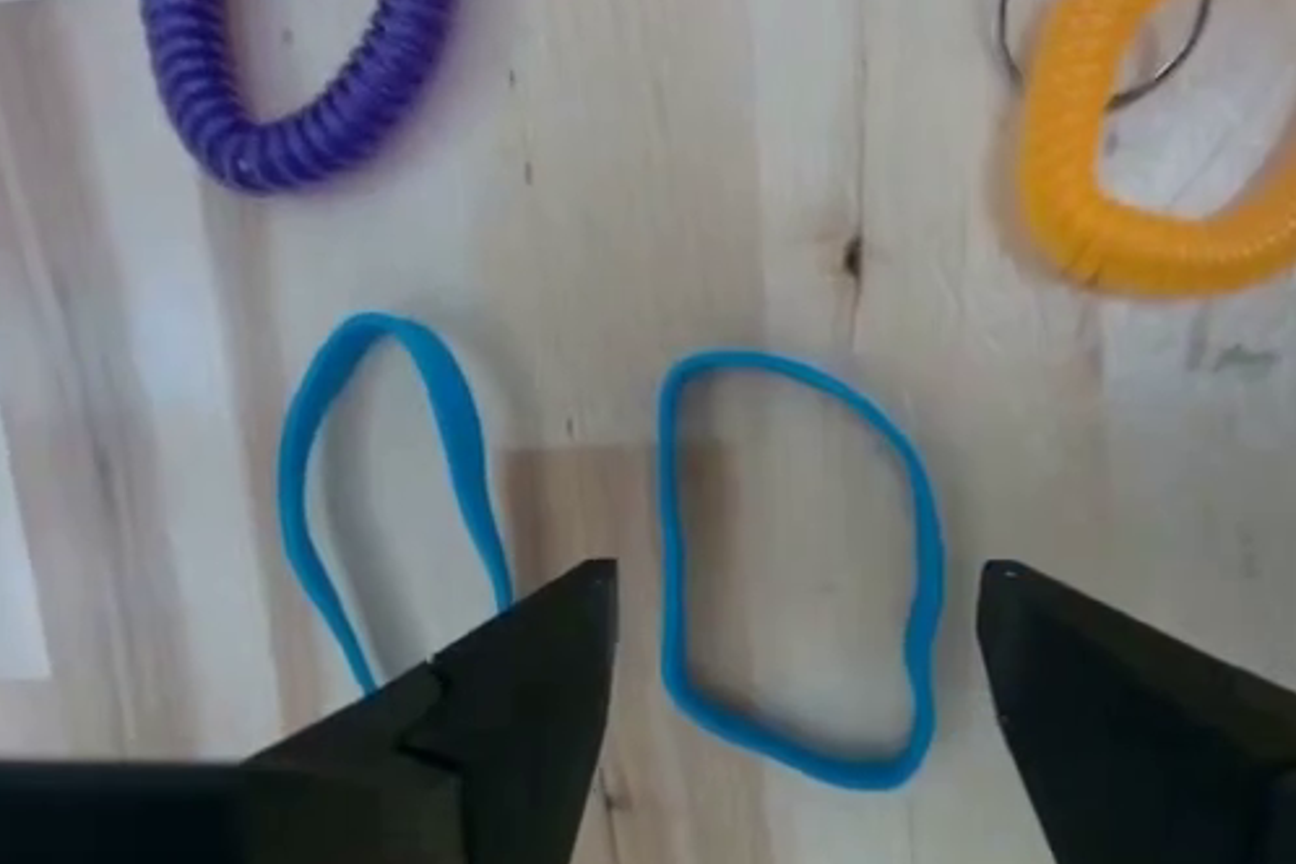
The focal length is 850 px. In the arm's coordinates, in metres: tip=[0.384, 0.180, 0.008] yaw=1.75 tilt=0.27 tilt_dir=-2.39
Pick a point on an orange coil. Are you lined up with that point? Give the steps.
Orange coil: pixel (1130, 251)
Where the gripper would land: (808, 560)
Error right in the picture ≈ 0.040 m
Error up in the picture ≈ 0.043 m
Picture right, in the arm's axes = (cos(yaw), sin(yaw)) = (cos(1.75), sin(1.75)) = (-0.178, 0.984)
Picture up, in the arm's axes = (-sin(yaw), cos(yaw)) = (-0.984, -0.178)
Move = error right × picture right + error up × picture up = 0.040 × (-0.178, 0.984) + 0.043 × (-0.984, -0.178) = (-0.049, 0.032) m
Goal = tip + move = (0.384, 0.180) + (-0.049, 0.032) = (0.335, 0.212) m
Length of the move = √((-0.049)² + 0.032²) = 0.059 m
Lined up (within 0.02 m)? 0.059 ≥ 0.02, so no
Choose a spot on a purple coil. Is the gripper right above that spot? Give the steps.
Purple coil: pixel (287, 154)
Where the gripper would land: (808, 560)
Error right in the picture ≈ -0.076 m
Error up in the picture ≈ 0.058 m
Picture right, in the arm's axes = (cos(yaw), sin(yaw)) = (cos(1.75), sin(1.75)) = (-0.178, 0.984)
Picture up, in the arm's axes = (-sin(yaw), cos(yaw)) = (-0.984, -0.178)
Move = error right × picture right + error up × picture up = -0.076 × (-0.178, 0.984) + 0.058 × (-0.984, -0.178) = (-0.044, -0.085) m
Goal = tip + move = (0.384, 0.180) + (-0.044, -0.085) = (0.340, 0.095) m
Length of the move = √((-0.044)² + (-0.085)²) = 0.096 m
Lined up (within 0.02 m)? 0.096 ≥ 0.02, so no
